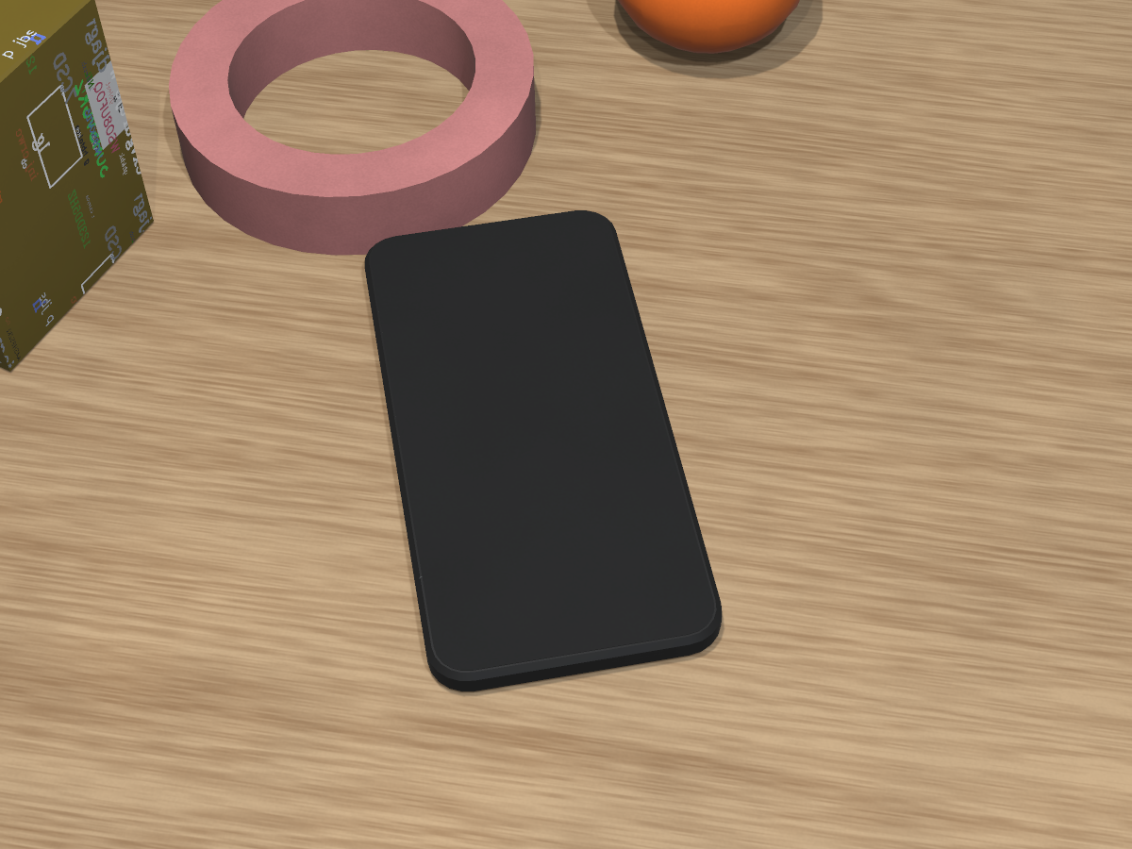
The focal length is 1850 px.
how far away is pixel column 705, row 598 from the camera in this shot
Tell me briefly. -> The depth is 46.3 centimeters.
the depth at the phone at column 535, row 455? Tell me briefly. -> 49.2 centimeters or so.
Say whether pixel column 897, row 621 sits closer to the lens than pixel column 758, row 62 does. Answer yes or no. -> yes
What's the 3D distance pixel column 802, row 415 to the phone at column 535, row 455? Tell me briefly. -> I get 7.6 centimeters.
